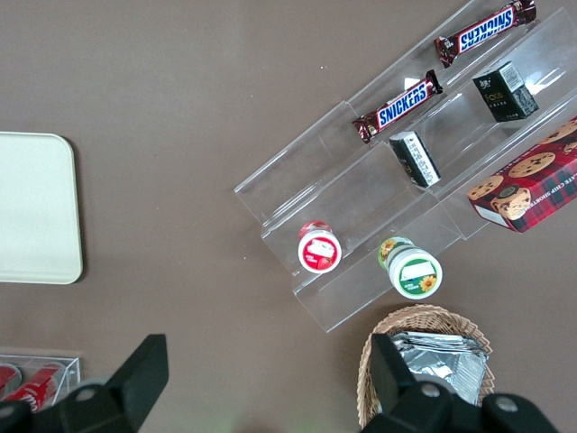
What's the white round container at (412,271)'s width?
4.7 centimetres.
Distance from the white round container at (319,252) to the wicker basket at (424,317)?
32.3 centimetres.
